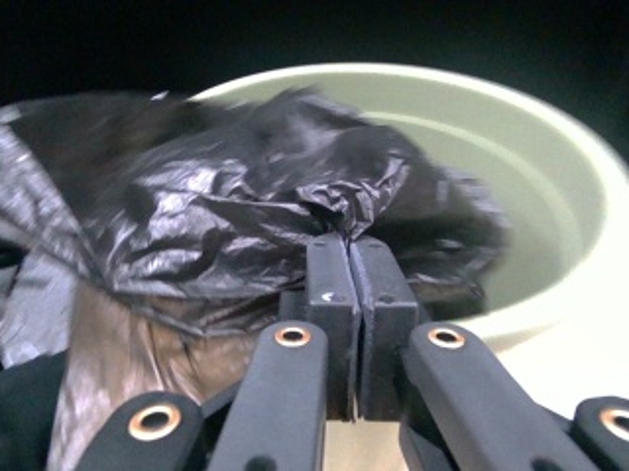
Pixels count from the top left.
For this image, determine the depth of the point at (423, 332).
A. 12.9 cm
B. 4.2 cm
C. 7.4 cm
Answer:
C
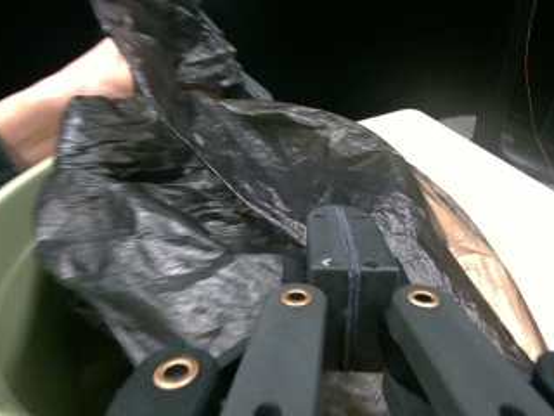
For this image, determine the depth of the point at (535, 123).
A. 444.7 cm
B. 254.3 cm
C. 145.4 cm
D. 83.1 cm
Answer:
C
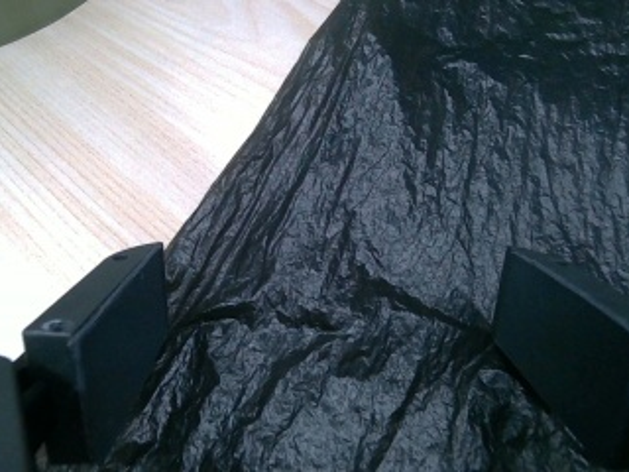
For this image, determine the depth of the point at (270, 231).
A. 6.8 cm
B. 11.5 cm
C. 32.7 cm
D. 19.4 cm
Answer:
B
